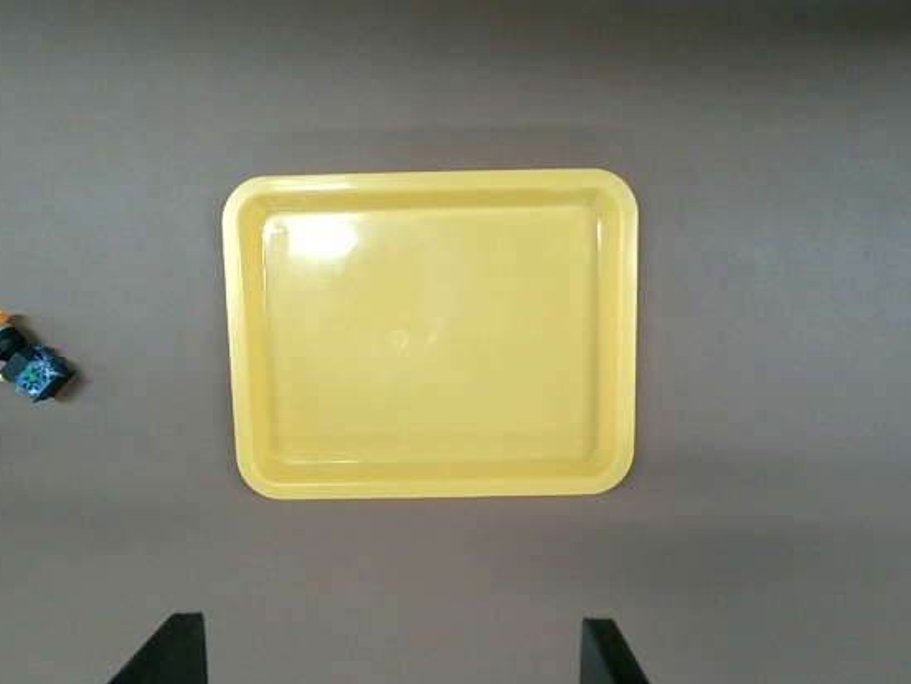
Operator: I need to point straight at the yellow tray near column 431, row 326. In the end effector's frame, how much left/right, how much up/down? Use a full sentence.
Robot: The in-plane displacement from the gripper axis to the yellow tray near column 431, row 326 amounts to 0.6 centimeters right and 7.7 centimeters up.
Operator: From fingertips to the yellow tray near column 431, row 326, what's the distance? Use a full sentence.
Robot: The distance from the fingertips to the yellow tray near column 431, row 326 is 40.3 centimeters.
